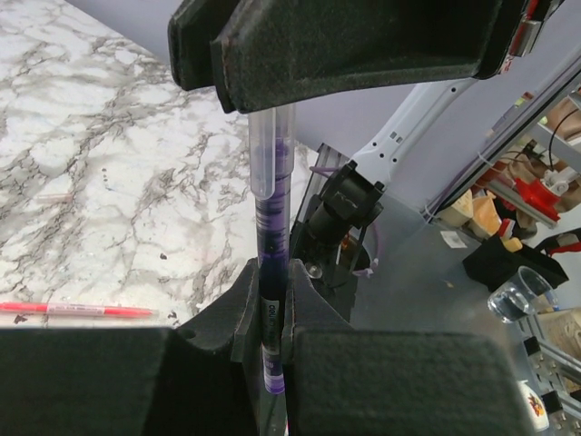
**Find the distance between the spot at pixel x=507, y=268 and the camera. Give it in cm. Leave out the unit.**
70.2

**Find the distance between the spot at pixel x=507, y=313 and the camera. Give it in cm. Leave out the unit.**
69.4

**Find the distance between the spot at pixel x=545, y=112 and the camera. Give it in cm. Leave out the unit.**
65.7

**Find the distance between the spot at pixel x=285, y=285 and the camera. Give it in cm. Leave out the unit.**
11.3

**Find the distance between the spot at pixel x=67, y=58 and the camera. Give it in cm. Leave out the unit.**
60.3

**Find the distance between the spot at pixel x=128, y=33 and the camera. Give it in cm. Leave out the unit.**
76.7

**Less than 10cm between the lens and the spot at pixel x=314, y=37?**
yes

